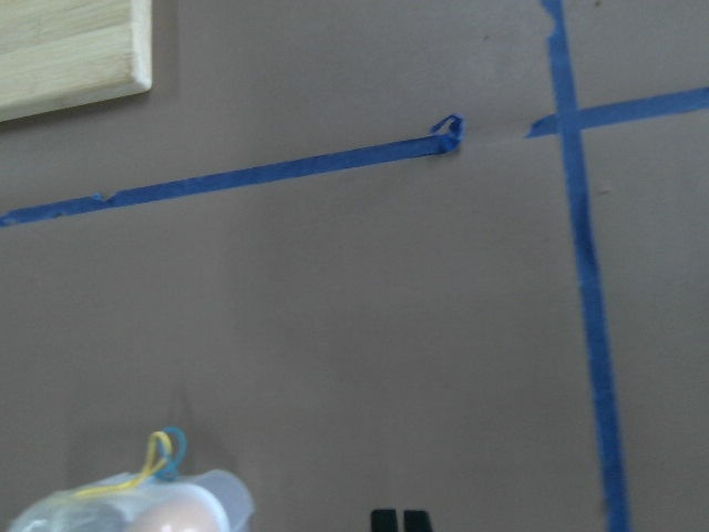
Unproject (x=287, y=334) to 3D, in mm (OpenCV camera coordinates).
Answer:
(-37, 37, 274)

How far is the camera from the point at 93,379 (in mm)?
297

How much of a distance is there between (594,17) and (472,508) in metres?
0.248

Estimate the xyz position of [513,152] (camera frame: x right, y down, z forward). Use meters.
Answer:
(0.079, -0.056, 0.257)

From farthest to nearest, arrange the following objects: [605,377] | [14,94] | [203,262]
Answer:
[14,94]
[203,262]
[605,377]

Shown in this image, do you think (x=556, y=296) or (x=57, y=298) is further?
(x=57, y=298)

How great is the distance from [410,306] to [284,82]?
5.71 inches

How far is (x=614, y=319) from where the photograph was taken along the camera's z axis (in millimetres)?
239

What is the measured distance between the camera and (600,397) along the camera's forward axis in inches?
9.27

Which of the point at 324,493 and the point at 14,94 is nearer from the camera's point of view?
the point at 324,493

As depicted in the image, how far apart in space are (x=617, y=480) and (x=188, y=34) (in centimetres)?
33.1

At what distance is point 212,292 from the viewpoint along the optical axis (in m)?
0.286

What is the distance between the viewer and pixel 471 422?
24.8 cm

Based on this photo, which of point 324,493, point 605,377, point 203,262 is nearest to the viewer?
point 605,377

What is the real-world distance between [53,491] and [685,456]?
33.2 centimetres

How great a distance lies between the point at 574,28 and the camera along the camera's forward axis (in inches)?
10.09

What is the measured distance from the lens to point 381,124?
274 mm

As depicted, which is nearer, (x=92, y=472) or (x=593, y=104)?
(x=593, y=104)

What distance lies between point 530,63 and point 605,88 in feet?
0.126

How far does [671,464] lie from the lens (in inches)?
8.94

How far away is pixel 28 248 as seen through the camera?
1.042ft

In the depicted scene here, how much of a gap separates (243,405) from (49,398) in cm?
12.4

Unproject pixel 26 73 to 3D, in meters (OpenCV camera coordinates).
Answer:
(-0.203, -0.117, 0.314)
